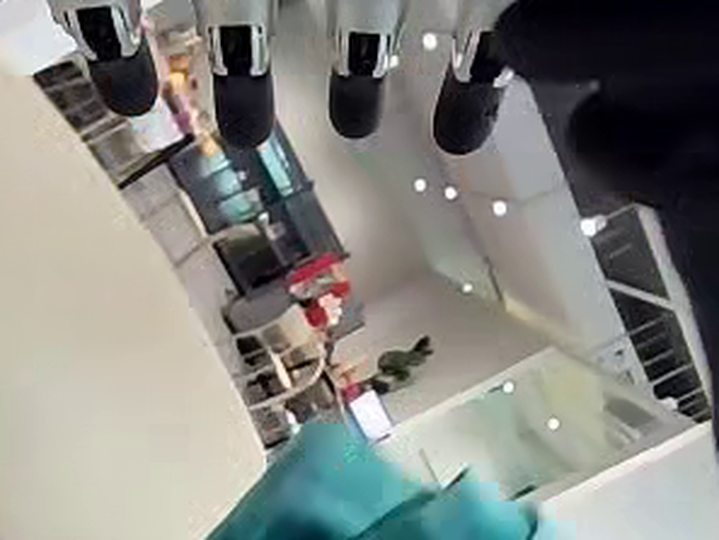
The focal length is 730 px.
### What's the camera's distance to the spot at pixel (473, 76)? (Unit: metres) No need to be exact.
Around 0.17 metres.

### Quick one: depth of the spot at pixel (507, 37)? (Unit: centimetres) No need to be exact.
The spot at pixel (507, 37) sits about 6 centimetres away.

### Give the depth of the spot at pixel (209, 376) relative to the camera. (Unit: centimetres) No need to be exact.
Approximately 49 centimetres.

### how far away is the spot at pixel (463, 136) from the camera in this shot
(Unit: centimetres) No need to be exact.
It's 19 centimetres away.

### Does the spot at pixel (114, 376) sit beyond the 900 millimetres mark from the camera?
no

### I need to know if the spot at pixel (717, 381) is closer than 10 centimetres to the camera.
yes

